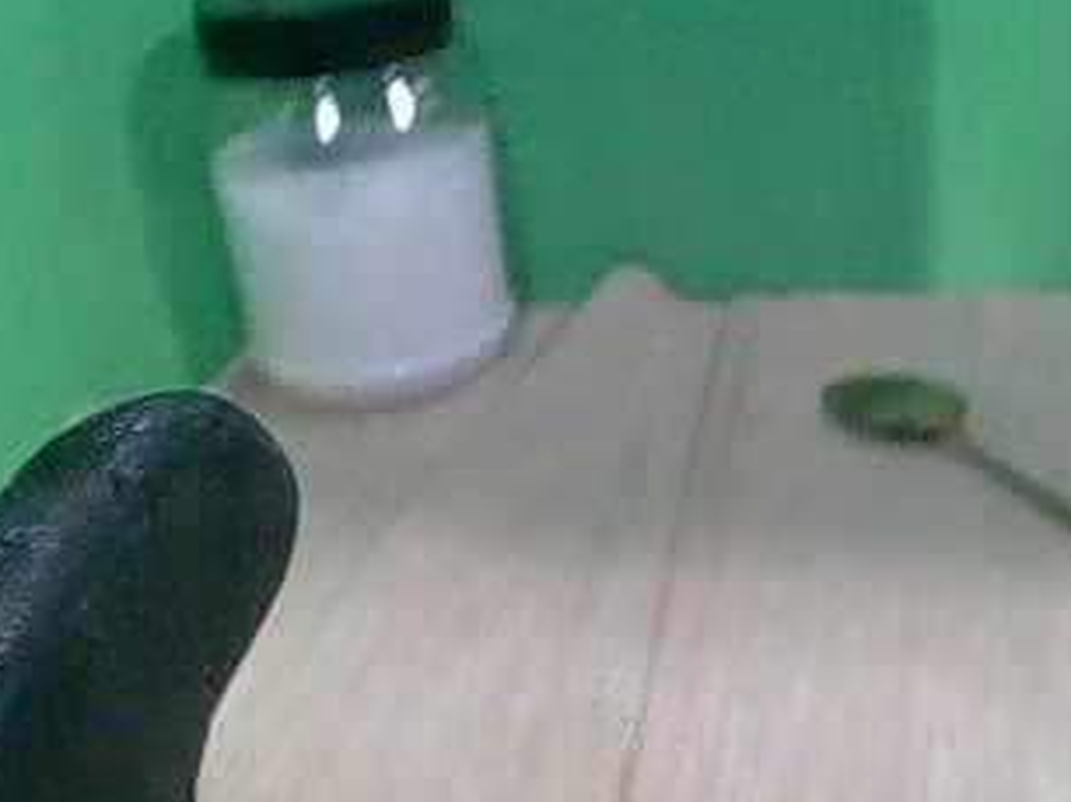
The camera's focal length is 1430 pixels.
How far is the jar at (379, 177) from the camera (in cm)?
53.4
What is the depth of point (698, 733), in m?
0.367
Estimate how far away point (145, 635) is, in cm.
7.8
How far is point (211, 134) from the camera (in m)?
0.528
